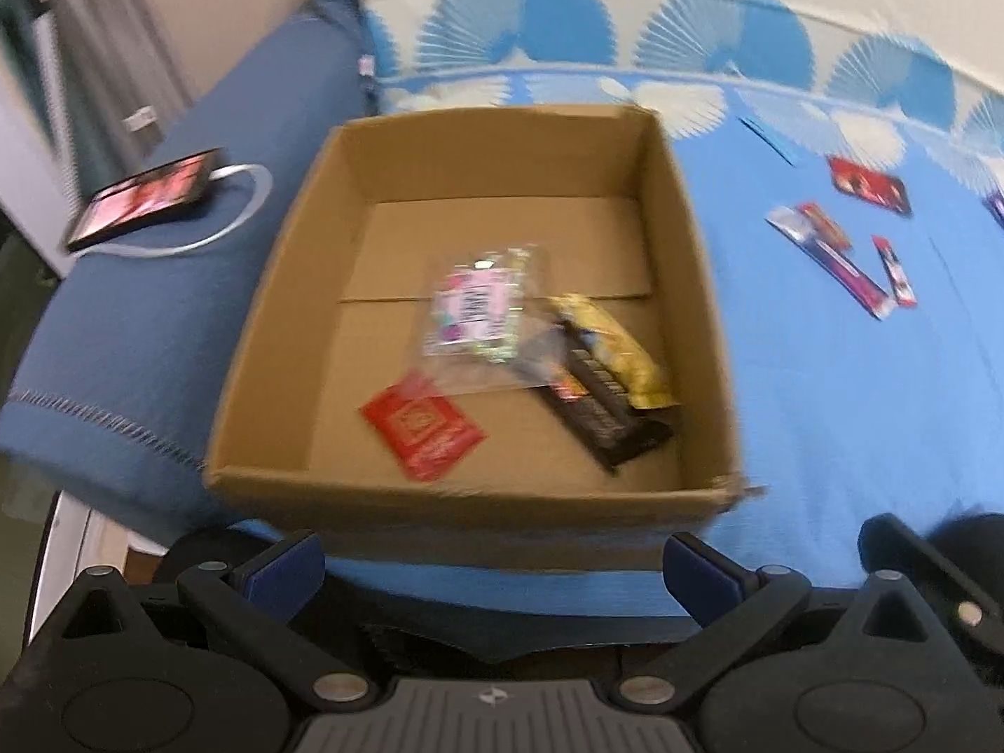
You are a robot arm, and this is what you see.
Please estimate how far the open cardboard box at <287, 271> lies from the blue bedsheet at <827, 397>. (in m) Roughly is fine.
0.43 m

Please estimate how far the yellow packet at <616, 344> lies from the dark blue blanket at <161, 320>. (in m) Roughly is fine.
0.32 m

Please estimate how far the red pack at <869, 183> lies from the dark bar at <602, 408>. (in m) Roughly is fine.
0.50 m

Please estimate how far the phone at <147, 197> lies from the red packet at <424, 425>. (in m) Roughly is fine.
0.30 m

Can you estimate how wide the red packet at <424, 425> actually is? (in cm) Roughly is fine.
5 cm

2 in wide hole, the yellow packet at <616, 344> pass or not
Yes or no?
yes

